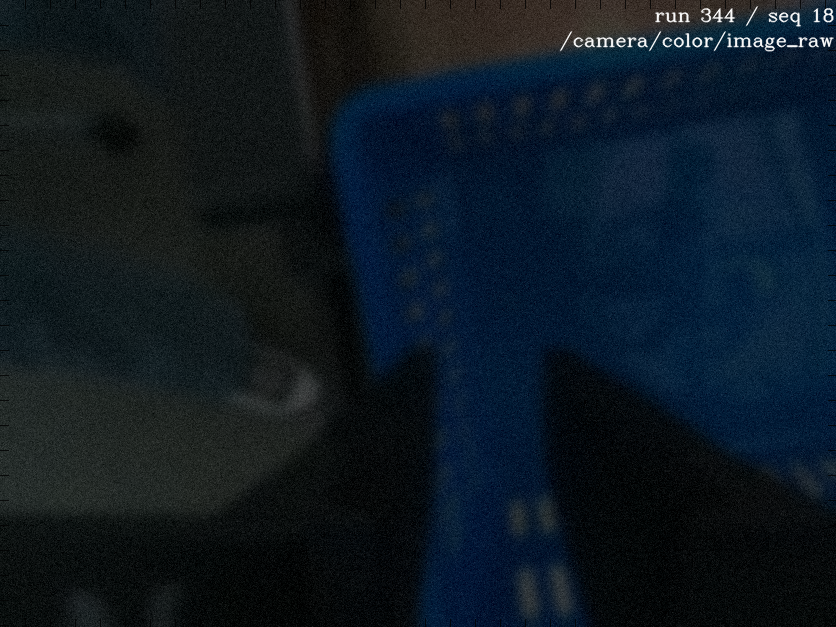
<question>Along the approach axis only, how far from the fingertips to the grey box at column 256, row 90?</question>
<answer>0.019 metres</answer>
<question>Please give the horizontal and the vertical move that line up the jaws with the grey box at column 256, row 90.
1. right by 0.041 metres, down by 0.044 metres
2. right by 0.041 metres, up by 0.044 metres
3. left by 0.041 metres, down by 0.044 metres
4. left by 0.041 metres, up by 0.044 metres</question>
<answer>4</answer>
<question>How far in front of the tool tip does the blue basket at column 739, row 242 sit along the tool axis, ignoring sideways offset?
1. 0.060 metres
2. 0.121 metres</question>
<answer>1</answer>
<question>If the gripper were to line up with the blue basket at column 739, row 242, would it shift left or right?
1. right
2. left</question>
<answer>1</answer>
